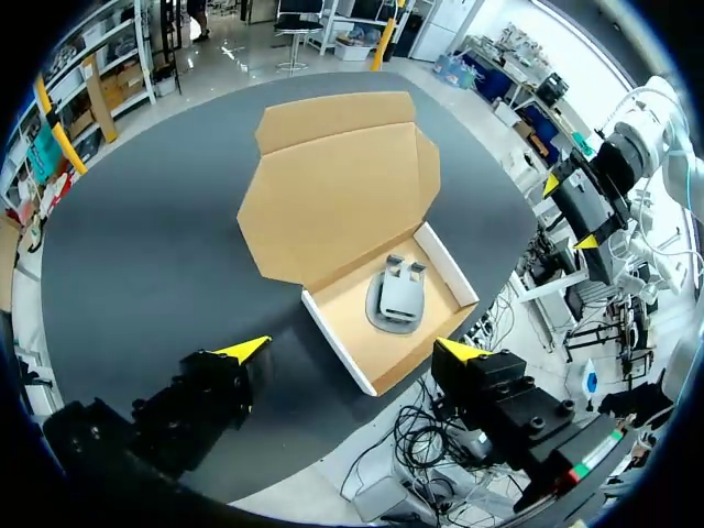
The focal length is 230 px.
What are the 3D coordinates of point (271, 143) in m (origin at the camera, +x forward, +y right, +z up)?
(0.162, -0.066, 0.092)

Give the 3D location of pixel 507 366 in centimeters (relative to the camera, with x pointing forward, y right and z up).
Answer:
(6.4, 5.5, -3.9)

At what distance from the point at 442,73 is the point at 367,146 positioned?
3.913 meters

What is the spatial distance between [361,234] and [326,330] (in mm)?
112

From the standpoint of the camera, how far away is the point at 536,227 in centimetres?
48.2

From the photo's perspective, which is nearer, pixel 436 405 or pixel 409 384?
pixel 409 384

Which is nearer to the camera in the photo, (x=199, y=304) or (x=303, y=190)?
(x=303, y=190)

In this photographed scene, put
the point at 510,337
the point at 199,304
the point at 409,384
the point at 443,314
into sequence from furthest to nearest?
1. the point at 510,337
2. the point at 443,314
3. the point at 409,384
4. the point at 199,304

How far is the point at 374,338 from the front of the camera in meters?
0.277

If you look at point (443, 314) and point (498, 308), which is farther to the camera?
point (498, 308)

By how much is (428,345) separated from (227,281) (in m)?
0.266

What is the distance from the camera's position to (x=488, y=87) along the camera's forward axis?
2.738 meters

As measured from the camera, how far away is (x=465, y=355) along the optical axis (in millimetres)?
76

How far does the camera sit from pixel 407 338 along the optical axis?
28.7 cm

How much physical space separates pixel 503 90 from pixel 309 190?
4593 mm

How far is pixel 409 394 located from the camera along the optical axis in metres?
0.875

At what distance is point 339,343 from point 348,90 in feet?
1.868

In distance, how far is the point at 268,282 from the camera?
27.2 cm

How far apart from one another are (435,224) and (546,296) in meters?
1.563

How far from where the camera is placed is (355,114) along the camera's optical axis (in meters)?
0.194

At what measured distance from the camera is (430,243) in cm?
32.2

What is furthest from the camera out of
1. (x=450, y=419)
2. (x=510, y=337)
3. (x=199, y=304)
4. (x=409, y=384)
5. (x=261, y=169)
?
(x=510, y=337)

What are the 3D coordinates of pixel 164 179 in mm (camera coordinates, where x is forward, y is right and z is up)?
(280, -321, 133)
